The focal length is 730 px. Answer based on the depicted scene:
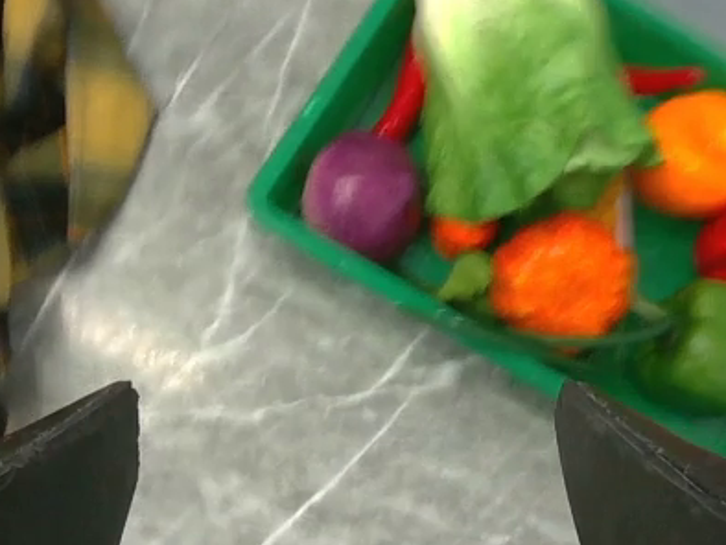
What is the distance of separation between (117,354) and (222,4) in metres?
0.24

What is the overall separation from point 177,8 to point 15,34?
4.55 inches

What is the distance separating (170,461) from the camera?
1.350ft

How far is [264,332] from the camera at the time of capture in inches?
17.19

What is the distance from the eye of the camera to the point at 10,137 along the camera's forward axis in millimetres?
409

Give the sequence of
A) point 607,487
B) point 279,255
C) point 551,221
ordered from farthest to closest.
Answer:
1. point 279,255
2. point 551,221
3. point 607,487

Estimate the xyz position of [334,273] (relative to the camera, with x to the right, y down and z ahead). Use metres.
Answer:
(-0.018, 0.001, 0.451)

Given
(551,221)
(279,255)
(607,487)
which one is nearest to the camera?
(607,487)

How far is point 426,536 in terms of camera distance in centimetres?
41.7

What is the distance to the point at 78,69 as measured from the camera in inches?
16.47

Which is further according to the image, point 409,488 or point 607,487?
point 409,488

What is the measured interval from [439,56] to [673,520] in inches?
13.64

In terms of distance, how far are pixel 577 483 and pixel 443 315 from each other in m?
0.25

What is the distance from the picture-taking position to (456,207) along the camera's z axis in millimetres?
417

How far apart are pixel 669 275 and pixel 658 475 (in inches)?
16.10

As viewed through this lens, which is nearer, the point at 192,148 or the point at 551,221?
the point at 551,221

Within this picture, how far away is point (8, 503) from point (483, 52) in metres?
0.34

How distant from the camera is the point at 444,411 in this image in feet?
1.44

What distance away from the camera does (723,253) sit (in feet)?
1.45

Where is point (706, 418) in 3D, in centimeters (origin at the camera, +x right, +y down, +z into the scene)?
(21.8, 9.3, 45.0)

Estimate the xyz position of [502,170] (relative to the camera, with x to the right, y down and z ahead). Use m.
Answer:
(0.074, -0.054, 0.386)

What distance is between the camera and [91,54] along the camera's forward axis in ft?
1.40
